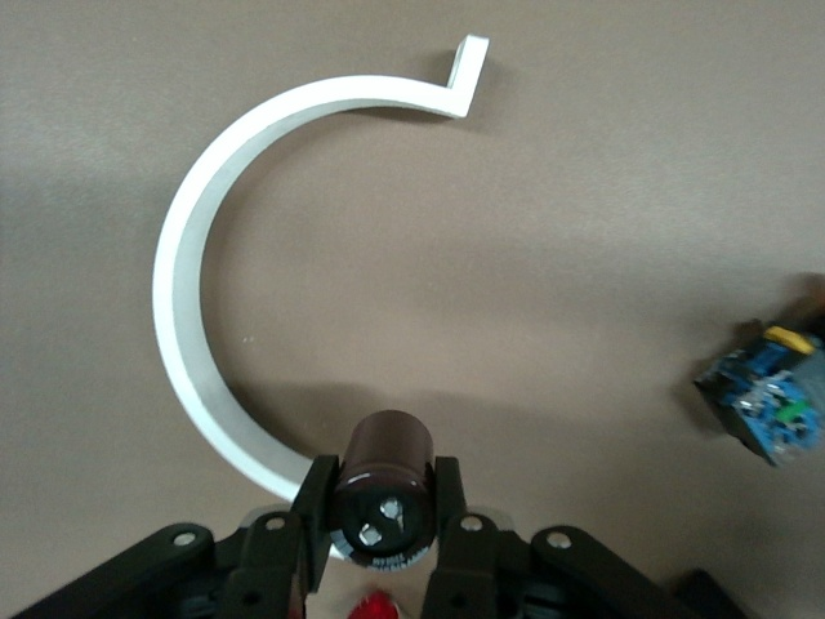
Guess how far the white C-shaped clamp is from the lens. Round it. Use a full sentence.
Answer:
The estimated depth of the white C-shaped clamp from the camera is 7 in.
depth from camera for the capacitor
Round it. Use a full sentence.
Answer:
Along the camera's viewing axis, the capacitor is 5 in out.
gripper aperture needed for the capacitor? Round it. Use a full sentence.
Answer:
To grasp the capacitor, the gripper must open about 1 in.
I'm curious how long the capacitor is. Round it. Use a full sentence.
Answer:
End to end, the capacitor spans about 2 in.
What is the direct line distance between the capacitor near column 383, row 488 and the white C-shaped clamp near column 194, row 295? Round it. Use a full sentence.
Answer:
The vector from the capacitor to the white C-shaped clamp has a length of 4 in.
